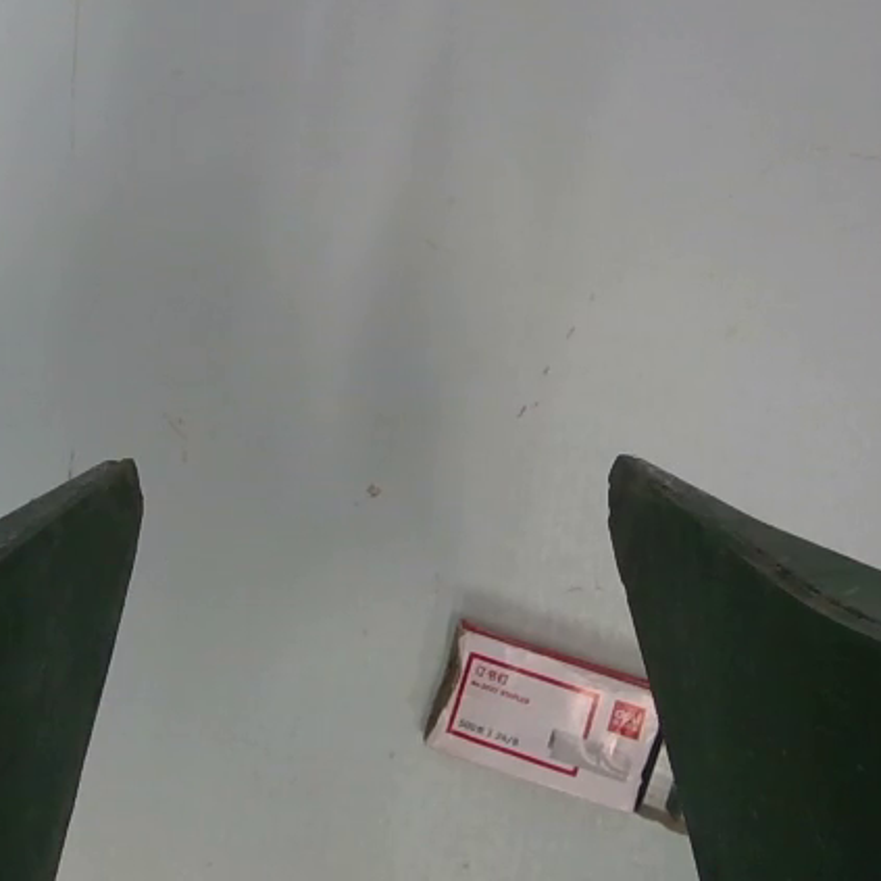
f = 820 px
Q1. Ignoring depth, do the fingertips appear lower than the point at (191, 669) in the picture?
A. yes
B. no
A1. B

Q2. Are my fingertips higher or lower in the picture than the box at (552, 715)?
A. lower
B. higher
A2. B

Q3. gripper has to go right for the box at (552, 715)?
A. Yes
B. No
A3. A

